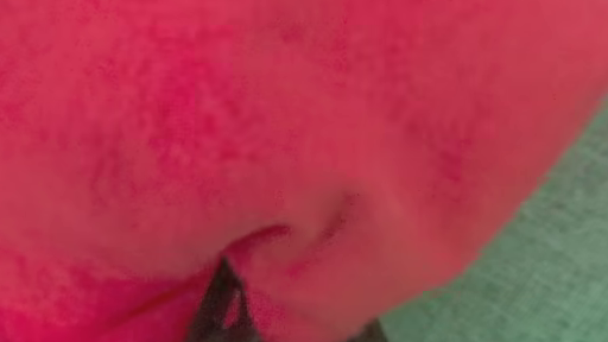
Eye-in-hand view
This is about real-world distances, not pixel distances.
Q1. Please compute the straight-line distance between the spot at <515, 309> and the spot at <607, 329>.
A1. ~1.4 cm

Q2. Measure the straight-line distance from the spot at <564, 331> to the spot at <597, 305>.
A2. ~0.7 cm

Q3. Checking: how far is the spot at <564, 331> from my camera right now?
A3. ~9.8 cm

